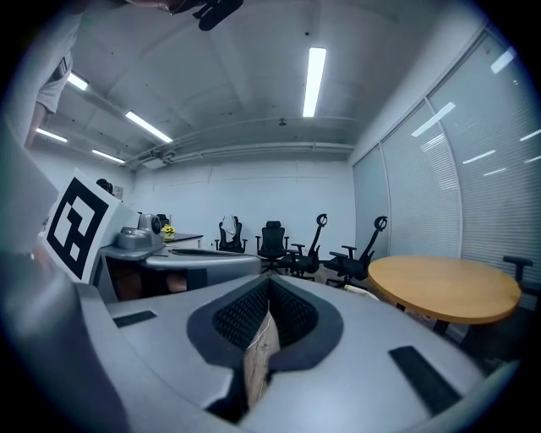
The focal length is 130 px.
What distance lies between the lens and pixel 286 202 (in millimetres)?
3041

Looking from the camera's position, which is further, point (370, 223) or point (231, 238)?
point (231, 238)

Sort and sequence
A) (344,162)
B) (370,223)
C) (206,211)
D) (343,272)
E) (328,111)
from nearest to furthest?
1. (343,272)
2. (370,223)
3. (328,111)
4. (344,162)
5. (206,211)

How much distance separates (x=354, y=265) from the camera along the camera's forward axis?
1466mm

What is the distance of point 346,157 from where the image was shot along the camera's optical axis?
2908 mm

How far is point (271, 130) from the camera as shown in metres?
2.897

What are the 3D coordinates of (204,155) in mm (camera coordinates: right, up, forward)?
(-1740, 1542, 2991)

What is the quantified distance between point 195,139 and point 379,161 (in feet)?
14.134

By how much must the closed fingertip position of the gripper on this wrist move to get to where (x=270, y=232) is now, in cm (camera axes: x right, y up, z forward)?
(1.0, -36.0, 268.1)

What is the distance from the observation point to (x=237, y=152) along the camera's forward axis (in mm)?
2879

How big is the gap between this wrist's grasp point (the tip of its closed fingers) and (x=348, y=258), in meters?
2.124

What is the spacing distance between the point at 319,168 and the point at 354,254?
2.212 m

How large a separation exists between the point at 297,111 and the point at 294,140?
29.55 inches

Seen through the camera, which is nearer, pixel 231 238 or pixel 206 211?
pixel 231 238

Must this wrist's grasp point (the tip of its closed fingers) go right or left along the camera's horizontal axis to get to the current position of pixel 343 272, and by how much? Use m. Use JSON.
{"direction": "right", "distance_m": 0.920}

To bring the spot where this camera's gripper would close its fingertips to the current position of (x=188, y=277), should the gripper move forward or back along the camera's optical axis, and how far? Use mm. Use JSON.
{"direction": "back", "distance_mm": 24}

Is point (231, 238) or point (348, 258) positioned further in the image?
point (231, 238)

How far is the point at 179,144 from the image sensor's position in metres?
3.020

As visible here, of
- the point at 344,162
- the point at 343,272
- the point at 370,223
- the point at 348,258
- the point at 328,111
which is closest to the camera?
the point at 343,272

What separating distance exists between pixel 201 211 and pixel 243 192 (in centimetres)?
131.7

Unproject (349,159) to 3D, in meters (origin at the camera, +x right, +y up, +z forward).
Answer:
(1.942, 1.333, 2.720)

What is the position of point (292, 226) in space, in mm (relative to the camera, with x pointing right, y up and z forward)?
(503, -302, 2974)

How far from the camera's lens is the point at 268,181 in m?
3.148

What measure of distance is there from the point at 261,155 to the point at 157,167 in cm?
381.9

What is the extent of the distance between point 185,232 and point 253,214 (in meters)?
2.150

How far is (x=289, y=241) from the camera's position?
9.686 ft

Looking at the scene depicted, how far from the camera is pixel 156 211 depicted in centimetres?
354.6
